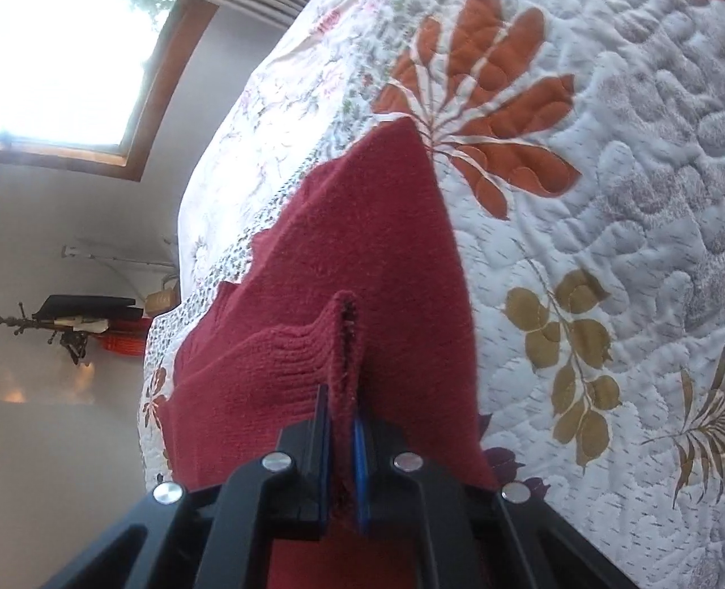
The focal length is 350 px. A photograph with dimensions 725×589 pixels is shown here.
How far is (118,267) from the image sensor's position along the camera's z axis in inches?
91.33

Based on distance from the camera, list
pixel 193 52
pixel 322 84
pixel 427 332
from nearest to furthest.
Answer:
pixel 427 332 → pixel 322 84 → pixel 193 52

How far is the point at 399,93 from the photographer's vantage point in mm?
183

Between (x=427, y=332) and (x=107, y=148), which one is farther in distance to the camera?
(x=107, y=148)

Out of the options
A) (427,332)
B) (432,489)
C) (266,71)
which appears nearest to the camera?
(432,489)

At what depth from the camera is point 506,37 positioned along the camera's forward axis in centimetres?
14.2

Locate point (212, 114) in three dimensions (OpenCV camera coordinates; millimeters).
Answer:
(-846, -1051, 1673)

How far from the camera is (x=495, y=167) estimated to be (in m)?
0.160

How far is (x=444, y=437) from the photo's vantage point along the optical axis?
0.455 feet

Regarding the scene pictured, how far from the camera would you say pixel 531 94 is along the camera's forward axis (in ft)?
0.466

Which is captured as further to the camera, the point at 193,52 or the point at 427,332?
the point at 193,52

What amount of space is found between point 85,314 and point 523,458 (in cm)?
245.3

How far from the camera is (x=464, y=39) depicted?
0.155m

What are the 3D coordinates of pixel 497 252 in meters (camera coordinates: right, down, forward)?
(0.064, -0.020, 0.155)

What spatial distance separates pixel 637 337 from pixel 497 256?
0.081m

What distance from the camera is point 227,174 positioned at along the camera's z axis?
1011 mm

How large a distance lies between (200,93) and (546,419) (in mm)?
2065

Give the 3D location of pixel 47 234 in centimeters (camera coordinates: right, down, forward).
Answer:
(-245.8, -51.4, 185.2)

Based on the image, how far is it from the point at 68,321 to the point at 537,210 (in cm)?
251.1

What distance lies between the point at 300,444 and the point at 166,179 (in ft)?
8.015

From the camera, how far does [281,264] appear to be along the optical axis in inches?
7.21

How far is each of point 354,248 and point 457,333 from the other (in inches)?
2.23
